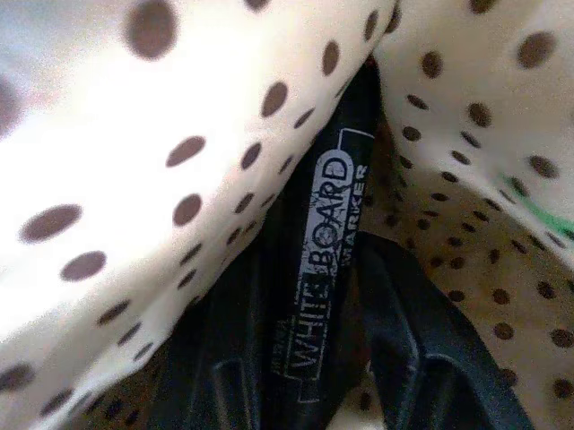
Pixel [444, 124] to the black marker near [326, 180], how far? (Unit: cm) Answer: 2.6
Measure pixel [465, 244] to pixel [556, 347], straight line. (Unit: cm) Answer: 3.1
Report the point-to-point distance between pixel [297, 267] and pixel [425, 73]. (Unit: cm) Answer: 4.6
